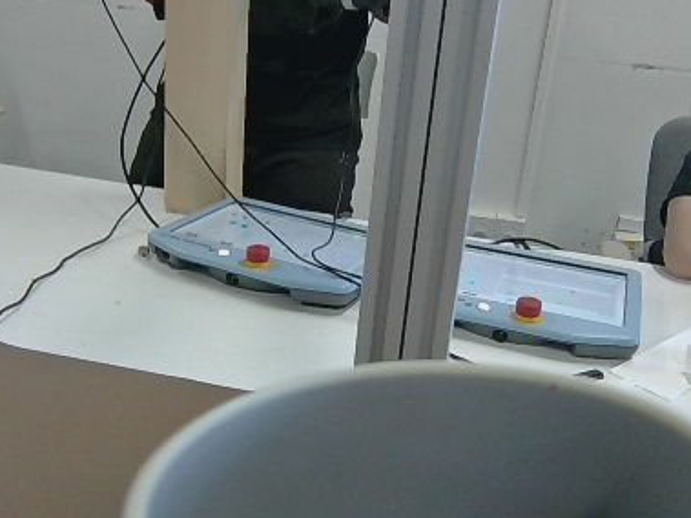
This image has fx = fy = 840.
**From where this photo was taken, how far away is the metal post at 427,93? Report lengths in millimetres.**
about 486 mm

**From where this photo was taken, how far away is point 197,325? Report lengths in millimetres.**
about 932 mm

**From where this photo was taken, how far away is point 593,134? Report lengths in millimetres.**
about 2360 mm

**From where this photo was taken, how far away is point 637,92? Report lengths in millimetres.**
about 2295 mm

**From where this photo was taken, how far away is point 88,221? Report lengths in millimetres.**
about 1195 mm

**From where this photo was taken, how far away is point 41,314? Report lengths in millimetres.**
about 930 mm

